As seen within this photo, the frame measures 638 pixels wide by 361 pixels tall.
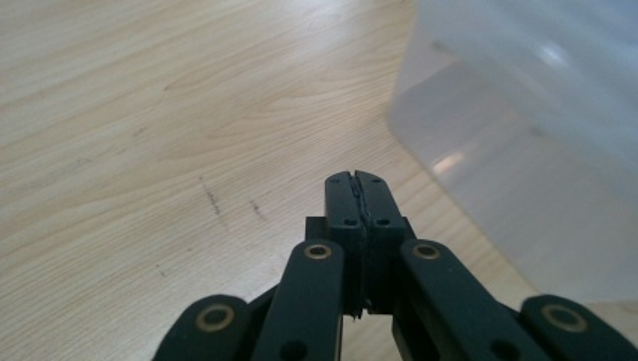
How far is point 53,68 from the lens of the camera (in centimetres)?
24.1

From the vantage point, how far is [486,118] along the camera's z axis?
15.5cm

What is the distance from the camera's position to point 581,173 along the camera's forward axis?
0.129 m

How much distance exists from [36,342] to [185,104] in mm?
159

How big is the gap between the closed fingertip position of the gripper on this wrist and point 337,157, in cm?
10.7

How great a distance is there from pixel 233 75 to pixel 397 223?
205 millimetres

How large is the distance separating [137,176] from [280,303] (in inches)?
7.29

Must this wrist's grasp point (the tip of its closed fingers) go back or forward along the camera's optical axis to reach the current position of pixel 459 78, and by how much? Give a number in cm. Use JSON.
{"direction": "forward", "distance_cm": 4.4}

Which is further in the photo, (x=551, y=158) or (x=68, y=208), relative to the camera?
(x=68, y=208)

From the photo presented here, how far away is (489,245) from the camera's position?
0.196 metres

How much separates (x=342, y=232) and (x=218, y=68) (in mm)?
211

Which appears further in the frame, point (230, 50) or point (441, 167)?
point (230, 50)

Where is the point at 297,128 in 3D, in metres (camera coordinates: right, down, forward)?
(-0.015, -0.036, 0.227)

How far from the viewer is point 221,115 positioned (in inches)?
9.02

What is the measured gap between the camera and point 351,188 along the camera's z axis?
102 mm

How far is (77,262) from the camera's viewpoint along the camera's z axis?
0.181 meters

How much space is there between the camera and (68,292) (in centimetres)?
17.4

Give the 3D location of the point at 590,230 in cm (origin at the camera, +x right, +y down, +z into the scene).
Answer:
(11.7, 2.2, 13.9)

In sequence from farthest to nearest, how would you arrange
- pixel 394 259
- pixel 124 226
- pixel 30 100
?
pixel 30 100 > pixel 124 226 > pixel 394 259

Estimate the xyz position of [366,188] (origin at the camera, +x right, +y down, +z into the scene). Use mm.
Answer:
(14, 2, 98)

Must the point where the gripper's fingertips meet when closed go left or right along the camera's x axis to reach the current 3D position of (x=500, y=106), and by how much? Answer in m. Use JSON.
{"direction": "right", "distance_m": 0.071}

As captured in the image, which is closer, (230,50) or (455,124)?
(455,124)

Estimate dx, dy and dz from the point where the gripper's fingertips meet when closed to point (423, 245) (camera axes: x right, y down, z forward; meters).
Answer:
(0.014, 0.007, -0.039)

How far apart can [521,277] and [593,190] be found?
0.080 meters

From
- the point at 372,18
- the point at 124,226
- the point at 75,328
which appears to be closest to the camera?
the point at 75,328

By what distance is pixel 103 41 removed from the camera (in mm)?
255

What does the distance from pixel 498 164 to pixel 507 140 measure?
0.016m
